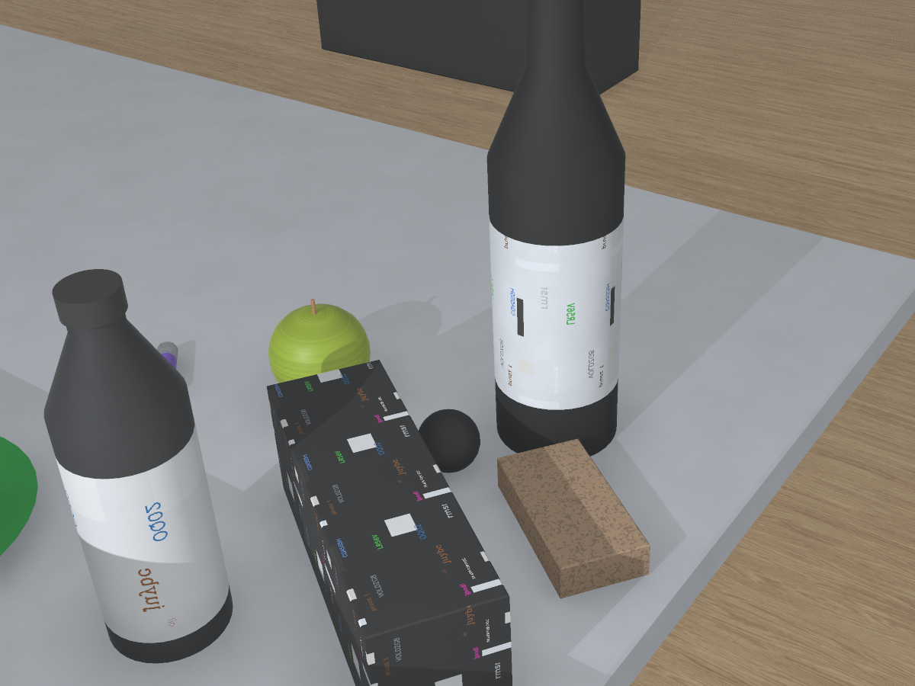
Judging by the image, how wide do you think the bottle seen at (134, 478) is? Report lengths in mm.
64 mm

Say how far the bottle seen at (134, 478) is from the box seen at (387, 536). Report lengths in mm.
120 mm

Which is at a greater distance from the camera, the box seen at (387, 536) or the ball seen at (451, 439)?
the ball

